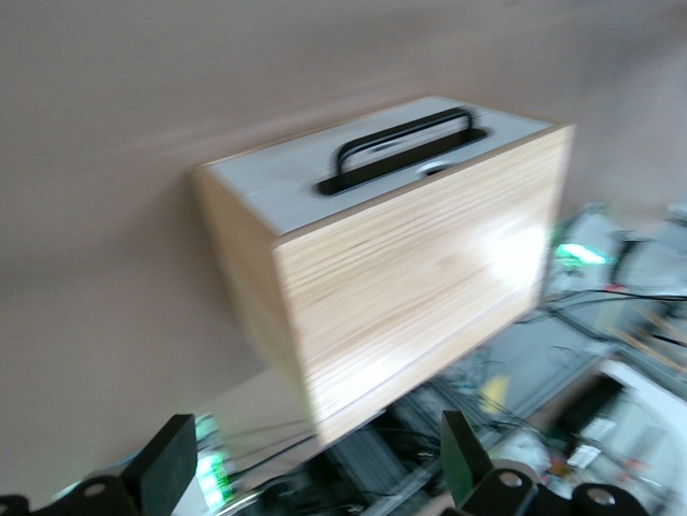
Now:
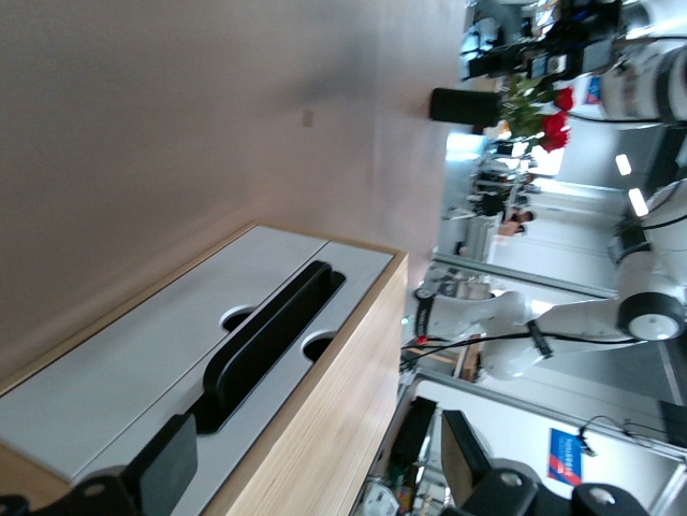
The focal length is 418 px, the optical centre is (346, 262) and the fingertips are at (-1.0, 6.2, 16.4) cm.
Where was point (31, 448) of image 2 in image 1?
[234, 180]
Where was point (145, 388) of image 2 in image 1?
[302, 169]
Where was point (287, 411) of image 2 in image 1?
[384, 196]
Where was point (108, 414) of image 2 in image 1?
[277, 176]
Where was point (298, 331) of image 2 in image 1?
[424, 158]
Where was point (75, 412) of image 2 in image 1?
[261, 172]
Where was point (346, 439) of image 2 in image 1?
[455, 275]
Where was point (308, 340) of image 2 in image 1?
[430, 167]
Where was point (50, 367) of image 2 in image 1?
[258, 151]
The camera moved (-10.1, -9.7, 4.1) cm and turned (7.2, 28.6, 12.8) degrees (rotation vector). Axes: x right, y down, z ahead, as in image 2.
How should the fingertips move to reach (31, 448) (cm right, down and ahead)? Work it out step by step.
Same point in image 1: (234, 180)
Lens distortion: small
With the camera's turn undone = (234, 180) rotated by (-7.2, -28.6, -12.8) degrees = (-63, 280)
Parallax in y = 280 − 448 = -168 px
Pixels from centre = 280 − 262 = 18 px
Depth = (focal length × move down − pixels from centre × move ahead) ÷ parallax = (418 × (-9.7) − 18 × 4.1) ÷ (-168) = (-4054.6 − 73.8) ÷ (-168) = -4128.4 ÷ (-168) = 24.6 cm
Right of the camera ≈ -18.8 cm
Down from the camera ≈ 11.0 cm
Offset = (right, down, depth) − fingertips = (-18.8, 11.0, 24.6) − (-1.0, 6.2, 16.4) = (-17.8, 4.8, 8.2) cm
Between the fingers? no
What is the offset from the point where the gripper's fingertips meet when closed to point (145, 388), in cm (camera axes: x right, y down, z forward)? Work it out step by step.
Same point in image 1: (302, 169)
Lens distortion: small
With the camera's turn undone = (302, 169) rotated by (-7.2, -28.6, -12.8) degrees = (44, 251)
Parallax in y = 251 − 388 = -137 px
Pixels from centre = 251 − 262 = -11 px
Depth = (focal length × move down − pixels from centre × move ahead) ÷ parallax = (418 × (-9.7) − (-11) × 4.1) ÷ (-137) = (-4054.6 − (-45.1)) ÷ (-137) = -4009.5 ÷ (-137) = 29.3 cm
Right of the camera ≈ -14.2 cm
Down from the camera ≈ 8.9 cm
Offset = (right, down, depth) − fingertips = (-14.2, 8.9, 29.3) − (-1.0, 6.2, 16.4) = (-13.2, 2.7, 12.9) cm
Between the fingers? no
